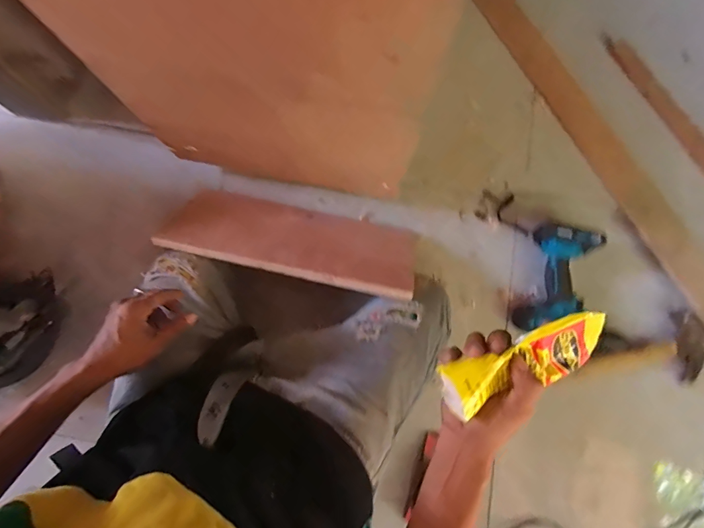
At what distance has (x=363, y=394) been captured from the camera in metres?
0.519

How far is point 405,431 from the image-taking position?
2.219 ft

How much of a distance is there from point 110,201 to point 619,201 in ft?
3.817

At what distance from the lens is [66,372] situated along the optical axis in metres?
0.436

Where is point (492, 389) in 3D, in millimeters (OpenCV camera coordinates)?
(128, 115, 364)

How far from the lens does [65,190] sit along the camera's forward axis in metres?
0.961

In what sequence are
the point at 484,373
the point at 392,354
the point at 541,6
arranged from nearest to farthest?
1. the point at 484,373
2. the point at 392,354
3. the point at 541,6

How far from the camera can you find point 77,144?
92.8 centimetres

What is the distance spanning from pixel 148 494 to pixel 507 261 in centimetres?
67.9

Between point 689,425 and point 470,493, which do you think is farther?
point 689,425

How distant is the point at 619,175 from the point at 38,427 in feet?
3.197

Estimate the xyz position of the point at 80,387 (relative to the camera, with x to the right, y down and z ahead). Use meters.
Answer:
(-0.302, 0.137, 0.437)

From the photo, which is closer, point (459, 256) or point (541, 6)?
point (459, 256)

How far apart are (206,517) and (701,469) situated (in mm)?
834

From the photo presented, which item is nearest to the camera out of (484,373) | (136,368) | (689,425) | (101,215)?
(484,373)

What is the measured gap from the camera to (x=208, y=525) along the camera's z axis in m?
0.275

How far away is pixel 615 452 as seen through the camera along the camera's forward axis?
26.46 inches

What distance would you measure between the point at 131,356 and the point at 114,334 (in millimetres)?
34

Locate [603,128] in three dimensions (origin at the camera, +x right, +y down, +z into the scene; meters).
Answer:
(0.486, -0.263, 0.777)

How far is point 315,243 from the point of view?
0.693 metres

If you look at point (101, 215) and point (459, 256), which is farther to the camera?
point (101, 215)

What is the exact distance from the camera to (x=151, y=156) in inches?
39.24

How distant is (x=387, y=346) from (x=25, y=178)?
93.3 cm
